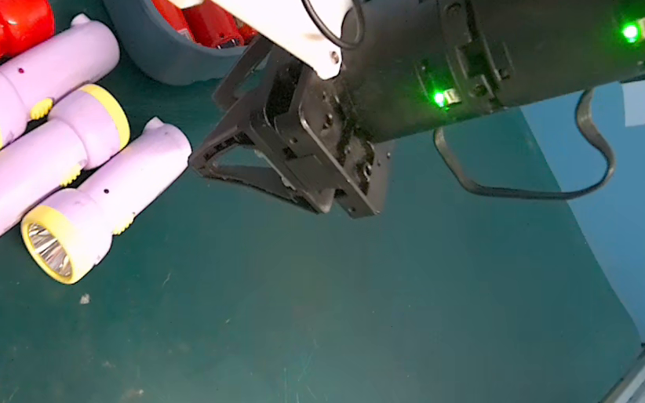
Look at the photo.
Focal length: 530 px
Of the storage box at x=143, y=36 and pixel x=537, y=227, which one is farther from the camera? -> Pixel x=537, y=227.
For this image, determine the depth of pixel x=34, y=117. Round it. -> About 29 cm.
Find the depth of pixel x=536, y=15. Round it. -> About 18 cm.
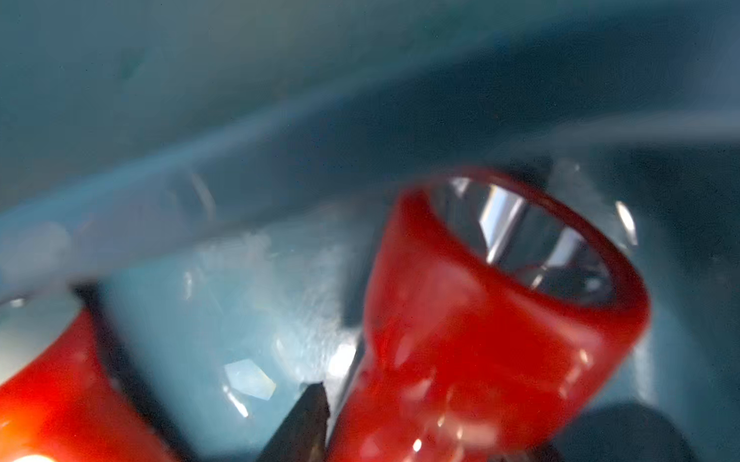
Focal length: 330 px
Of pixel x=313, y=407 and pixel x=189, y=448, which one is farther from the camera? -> Pixel x=189, y=448.
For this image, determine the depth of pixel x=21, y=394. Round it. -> About 10 cm.
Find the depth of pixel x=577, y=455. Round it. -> About 11 cm.
